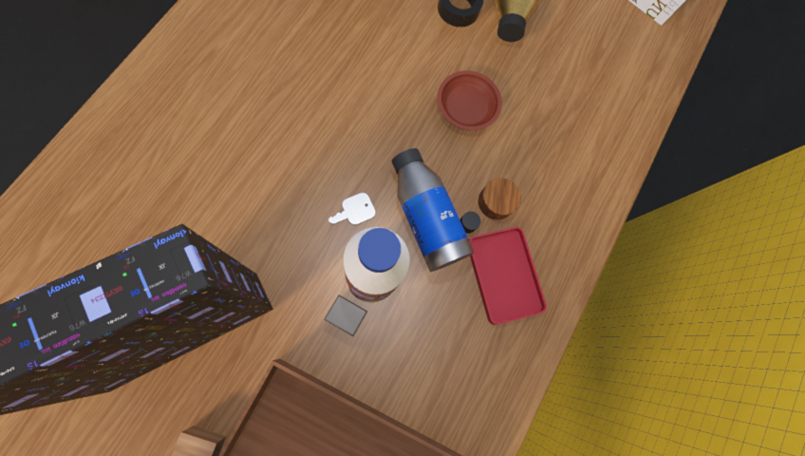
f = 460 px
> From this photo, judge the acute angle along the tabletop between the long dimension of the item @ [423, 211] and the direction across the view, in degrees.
67
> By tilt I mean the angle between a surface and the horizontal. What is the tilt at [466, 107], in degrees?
0
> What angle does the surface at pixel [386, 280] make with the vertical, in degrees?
25
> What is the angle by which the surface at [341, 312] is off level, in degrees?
0
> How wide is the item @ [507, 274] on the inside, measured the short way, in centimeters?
6
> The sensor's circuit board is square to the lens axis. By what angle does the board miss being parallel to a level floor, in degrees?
15
